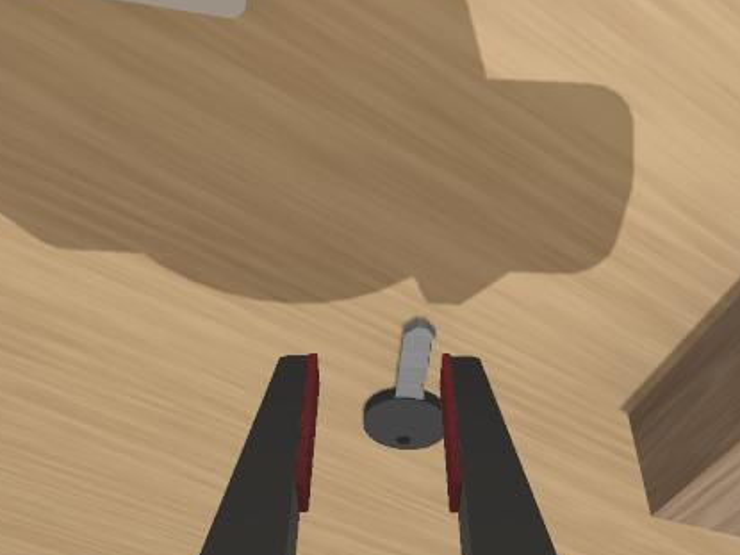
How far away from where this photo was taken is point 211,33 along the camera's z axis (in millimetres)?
125

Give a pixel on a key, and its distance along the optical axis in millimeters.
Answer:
(409, 400), 184 millimeters

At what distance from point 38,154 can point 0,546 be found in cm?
18.5

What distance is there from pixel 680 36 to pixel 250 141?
78 mm

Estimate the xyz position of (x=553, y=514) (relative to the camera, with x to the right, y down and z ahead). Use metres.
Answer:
(0.057, 0.074, 0.225)

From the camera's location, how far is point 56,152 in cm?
14.4

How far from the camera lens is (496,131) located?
13.4 centimetres

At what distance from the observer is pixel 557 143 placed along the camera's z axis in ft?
0.441

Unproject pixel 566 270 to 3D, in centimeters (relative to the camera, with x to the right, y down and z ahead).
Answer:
(4.2, -0.2, 15.6)

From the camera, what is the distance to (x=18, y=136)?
14.2cm

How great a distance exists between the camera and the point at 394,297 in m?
0.165

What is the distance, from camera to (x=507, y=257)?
15.4 cm

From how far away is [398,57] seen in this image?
0.125 meters
